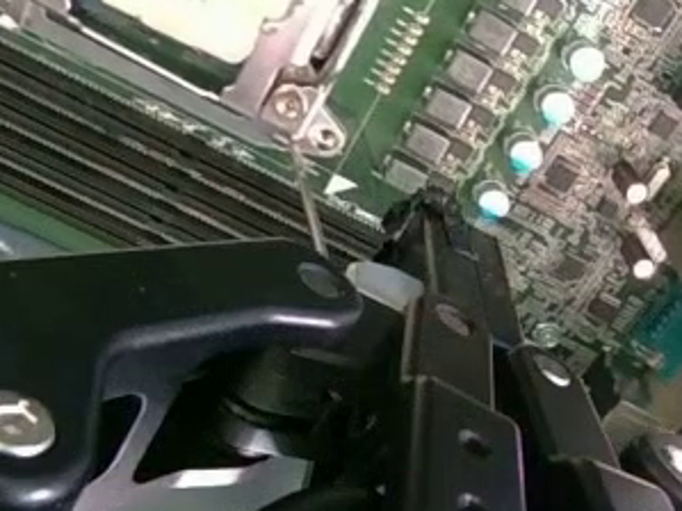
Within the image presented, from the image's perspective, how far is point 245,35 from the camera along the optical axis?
0.710ft

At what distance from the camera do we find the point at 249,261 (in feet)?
0.367

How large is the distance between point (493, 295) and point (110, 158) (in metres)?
0.134

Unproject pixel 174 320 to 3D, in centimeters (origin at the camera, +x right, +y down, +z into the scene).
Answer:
(-1.7, 0.7, 9.6)

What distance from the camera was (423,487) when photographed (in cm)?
8.3

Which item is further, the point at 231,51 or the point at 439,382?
the point at 231,51

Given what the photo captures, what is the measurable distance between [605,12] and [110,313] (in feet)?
0.541

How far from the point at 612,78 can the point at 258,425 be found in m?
0.152

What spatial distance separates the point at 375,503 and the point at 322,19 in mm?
150

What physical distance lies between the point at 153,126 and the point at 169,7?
0.108 feet

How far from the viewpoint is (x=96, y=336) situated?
0.088 m

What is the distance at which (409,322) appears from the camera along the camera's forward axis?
0.119 metres

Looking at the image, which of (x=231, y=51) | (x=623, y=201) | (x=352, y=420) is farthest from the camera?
(x=623, y=201)

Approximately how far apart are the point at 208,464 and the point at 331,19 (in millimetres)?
134

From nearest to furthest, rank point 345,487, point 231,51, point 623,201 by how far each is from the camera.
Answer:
1. point 345,487
2. point 231,51
3. point 623,201

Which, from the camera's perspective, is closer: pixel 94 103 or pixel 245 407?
pixel 245 407

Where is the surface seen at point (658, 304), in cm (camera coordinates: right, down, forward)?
(8.9, 1.4, 25.1)

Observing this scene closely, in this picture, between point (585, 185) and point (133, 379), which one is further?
point (585, 185)

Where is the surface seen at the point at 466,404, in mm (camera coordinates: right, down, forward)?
(14, 17, 100)

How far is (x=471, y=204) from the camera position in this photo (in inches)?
9.50

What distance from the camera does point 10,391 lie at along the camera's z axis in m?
0.078

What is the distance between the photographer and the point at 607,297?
0.252 metres

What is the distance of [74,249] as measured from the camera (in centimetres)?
25.3
